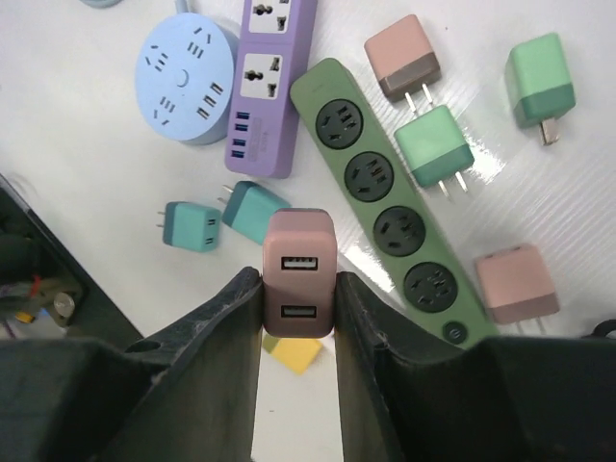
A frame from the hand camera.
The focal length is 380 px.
Measured in 3D, the distance from the pink plug at (299, 252) to the spot at pixel (434, 141) is 171 mm.
From the camera's viewpoint, the farther of the spot at pixel (306, 26) and the pink plug at (299, 252) is the spot at pixel (306, 26).
Along the camera's viewing axis, the spot at pixel (144, 234) is 397 mm out.
Taking depth into account, the spot at pixel (603, 104) and the spot at pixel (306, 26) are 214 mm apart.
The distance from the camera to the spot at pixel (121, 108) comes out to 392 mm.
From where the picture was taken, the spot at pixel (501, 243) is about 272 mm away.
